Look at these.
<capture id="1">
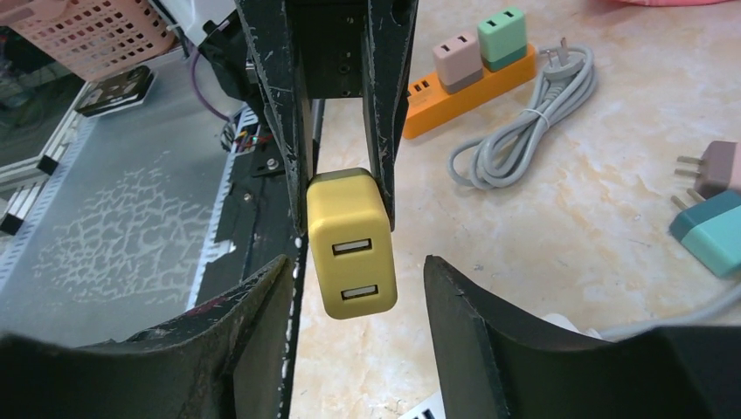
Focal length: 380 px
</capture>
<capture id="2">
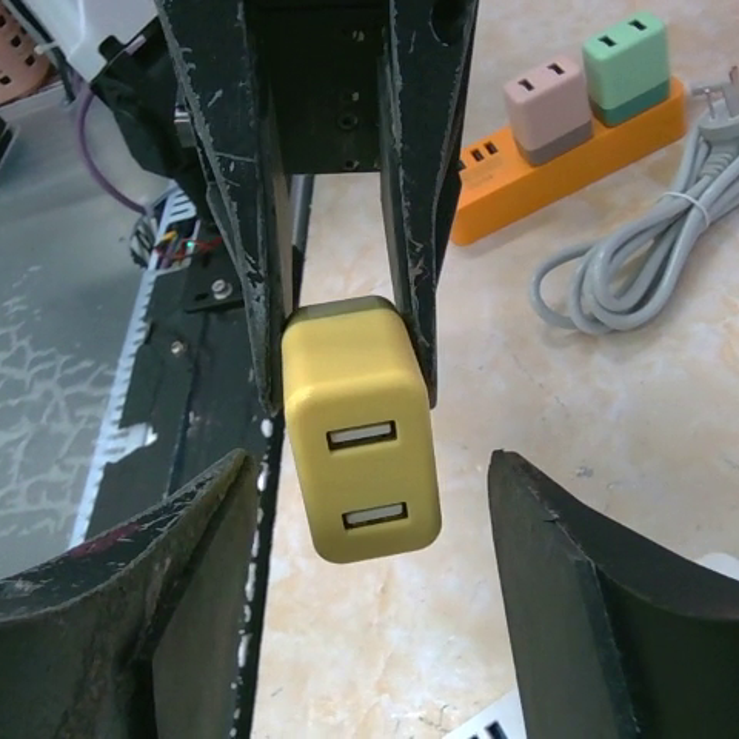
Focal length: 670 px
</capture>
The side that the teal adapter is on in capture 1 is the right.
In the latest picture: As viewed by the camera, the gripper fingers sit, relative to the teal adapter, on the left.
